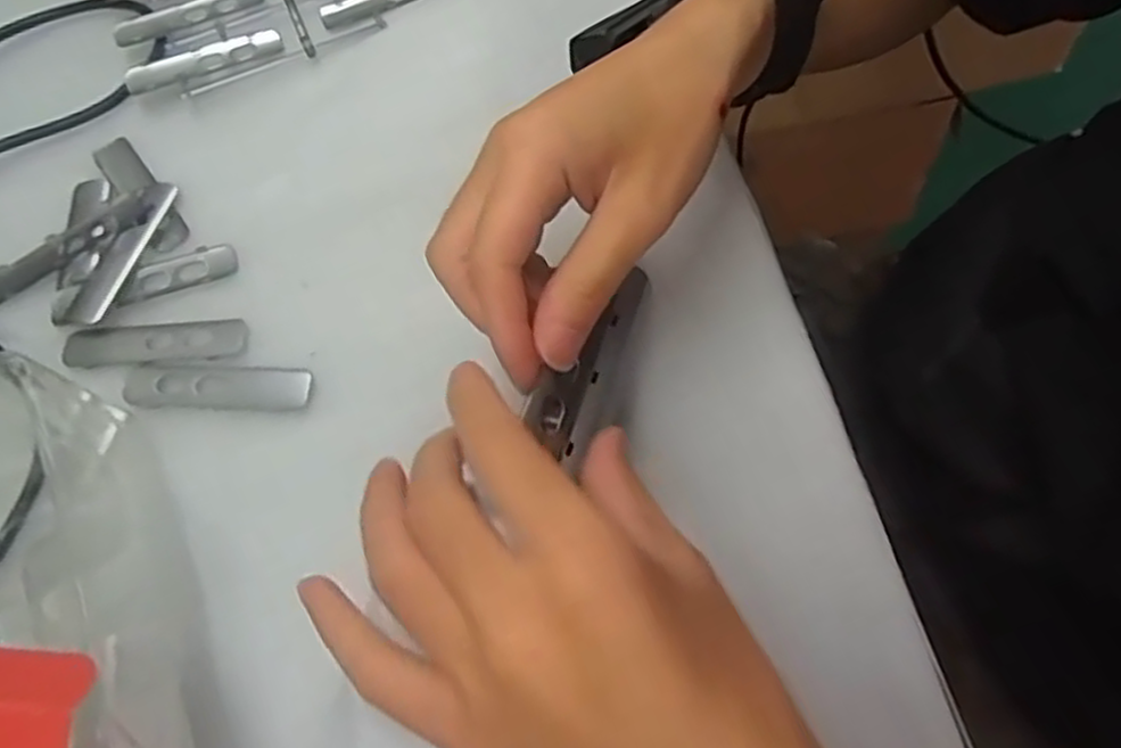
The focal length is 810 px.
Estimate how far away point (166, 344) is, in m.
0.344
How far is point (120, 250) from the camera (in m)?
0.366
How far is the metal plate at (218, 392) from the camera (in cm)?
33.5
